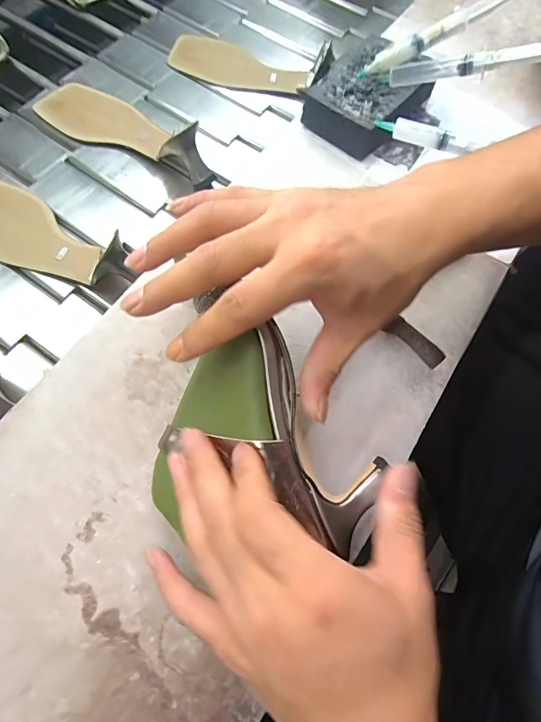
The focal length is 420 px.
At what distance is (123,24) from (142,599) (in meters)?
0.714

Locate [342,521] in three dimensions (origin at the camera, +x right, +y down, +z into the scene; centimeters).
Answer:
(4.1, 9.1, 23.9)

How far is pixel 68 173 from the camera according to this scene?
45.4 cm

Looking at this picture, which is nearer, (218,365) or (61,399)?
(218,365)

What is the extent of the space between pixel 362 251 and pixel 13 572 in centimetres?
27.4

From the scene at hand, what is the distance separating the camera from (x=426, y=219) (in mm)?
222

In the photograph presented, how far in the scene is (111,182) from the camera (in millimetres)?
455

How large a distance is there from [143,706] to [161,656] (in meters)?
0.024

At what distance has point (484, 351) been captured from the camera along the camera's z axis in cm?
49.6

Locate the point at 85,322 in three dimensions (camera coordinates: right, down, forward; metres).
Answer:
(-0.170, -0.036, 0.389)

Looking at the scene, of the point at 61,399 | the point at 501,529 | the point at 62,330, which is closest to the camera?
the point at 61,399

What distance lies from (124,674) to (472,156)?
1.173 feet

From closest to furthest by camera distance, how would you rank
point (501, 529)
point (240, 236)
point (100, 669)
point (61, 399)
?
point (240, 236)
point (100, 669)
point (61, 399)
point (501, 529)

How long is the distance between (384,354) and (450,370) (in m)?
0.055

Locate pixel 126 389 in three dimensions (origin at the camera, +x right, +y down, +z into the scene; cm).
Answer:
(-10.5, 2.1, 30.8)

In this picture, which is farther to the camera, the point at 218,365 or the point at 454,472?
the point at 454,472

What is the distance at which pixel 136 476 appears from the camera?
0.937 feet

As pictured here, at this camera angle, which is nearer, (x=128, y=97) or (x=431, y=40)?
(x=431, y=40)

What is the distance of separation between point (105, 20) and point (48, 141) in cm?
24.9

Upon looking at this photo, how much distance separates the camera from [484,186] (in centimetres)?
22.6

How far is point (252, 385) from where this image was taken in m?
0.242

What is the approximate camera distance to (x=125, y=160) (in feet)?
1.530

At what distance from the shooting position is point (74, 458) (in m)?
0.283
